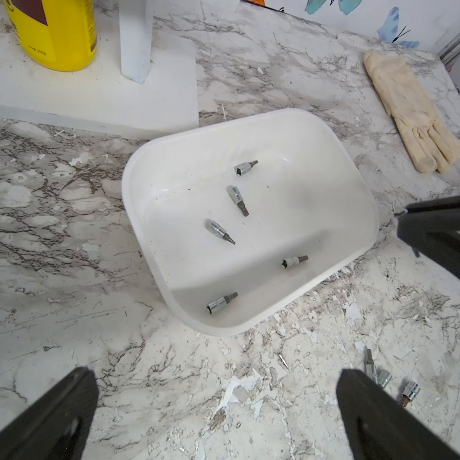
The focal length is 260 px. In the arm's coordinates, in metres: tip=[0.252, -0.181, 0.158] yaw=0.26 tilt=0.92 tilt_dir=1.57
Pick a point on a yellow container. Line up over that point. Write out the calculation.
Yellow container: at (52, 24)
Going straight down, the gripper lands at: (161, 364)
Gap right in the image ≈ -0.123 m
Gap up in the image ≈ 0.254 m
Image right, in the arm's axes = (cos(yaw), sin(yaw)) = (cos(0.26), sin(0.26)) = (0.966, 0.257)
Image up, in the arm's axes = (-sin(yaw), cos(yaw)) = (-0.257, 0.966)
Move = gap right * image right + gap up * image up = -0.123 * (0.966, 0.257) + 0.254 * (-0.257, 0.966) = (-0.184, 0.214) m
Goal = tip + move = (0.252, -0.181) + (-0.184, 0.214) = (0.068, 0.033) m
Length of the move = sqrt((-0.184)^2 + 0.214^2) = 0.282 m
Lined up already (within 0.02 m)? 0.282 >= 0.02, so no
